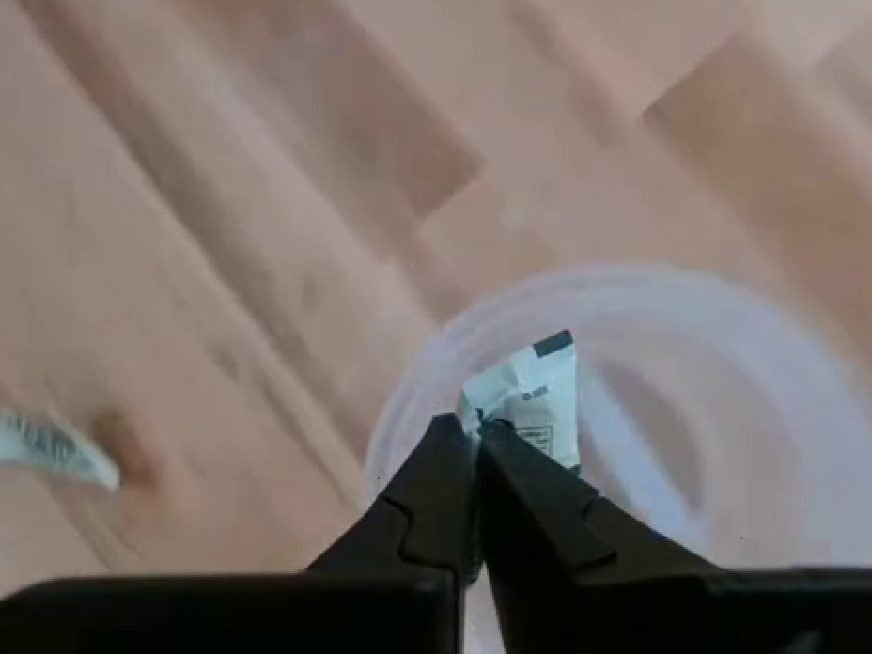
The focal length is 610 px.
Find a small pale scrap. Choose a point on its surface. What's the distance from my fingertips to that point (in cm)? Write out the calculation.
Where the fingertips would meet: at (477, 442), depth ≈ 10.9 cm
Small pale scrap: at (36, 442), depth ≈ 21.8 cm
Ahead = object depth - fingertip depth = 21.8 - 10.9 = 10.9 cm
Right of the fingertips ≈ -14.8 cm
Down from the fingertips ≈ 1.9 cm
Straight-line distance = √(ahead² + right² + down²) = √(10.9² + (-14.8)² + 1.9²) = 18.5 cm
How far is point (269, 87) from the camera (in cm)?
20.8
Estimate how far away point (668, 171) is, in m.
0.178
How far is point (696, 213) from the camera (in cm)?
17.6
